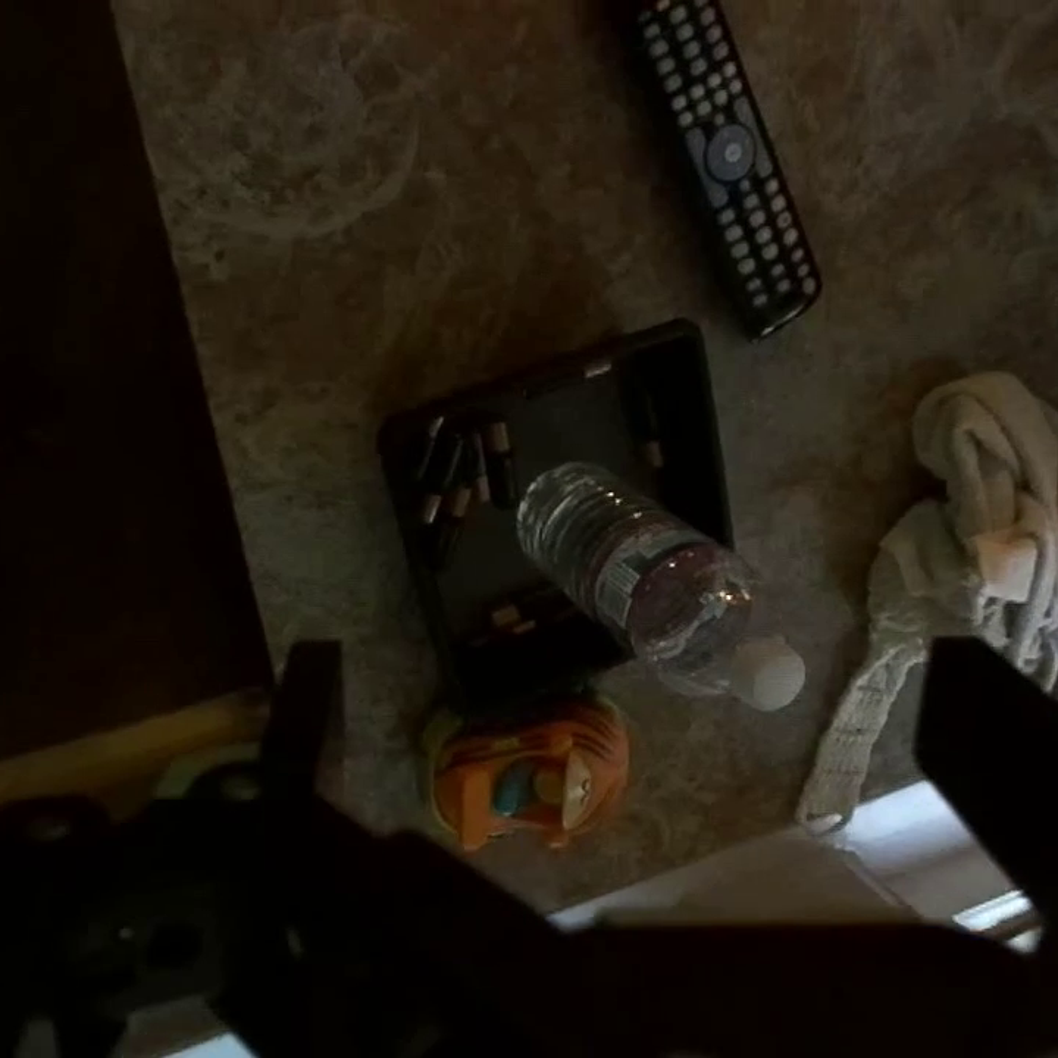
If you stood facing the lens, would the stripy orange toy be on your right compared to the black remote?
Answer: Yes
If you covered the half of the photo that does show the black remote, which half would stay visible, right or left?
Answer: Left
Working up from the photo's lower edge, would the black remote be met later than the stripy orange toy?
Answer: Yes
